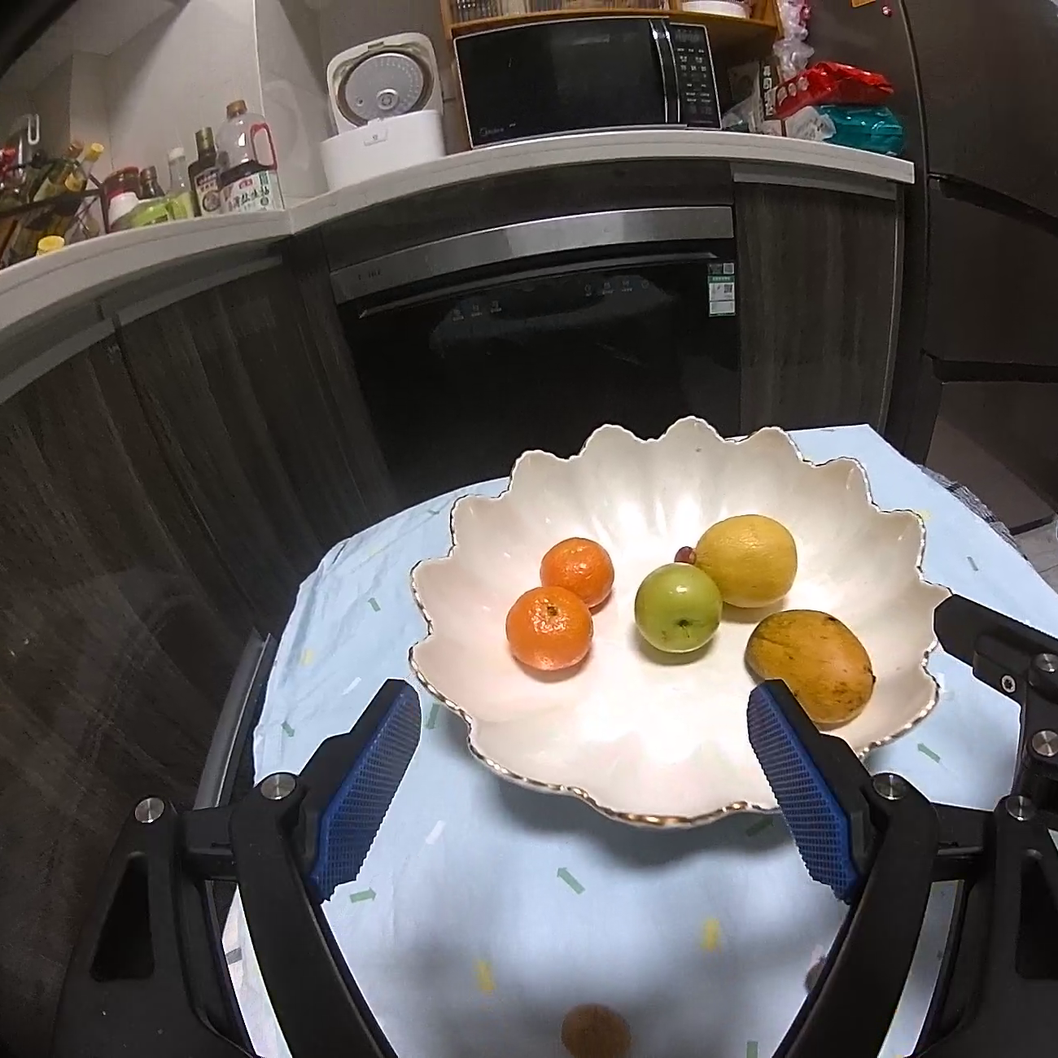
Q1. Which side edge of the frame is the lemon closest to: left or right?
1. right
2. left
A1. 1. right

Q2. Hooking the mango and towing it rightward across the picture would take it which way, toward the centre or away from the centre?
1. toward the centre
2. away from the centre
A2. 2. away from the centre

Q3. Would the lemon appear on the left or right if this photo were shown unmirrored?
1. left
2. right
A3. 2. right

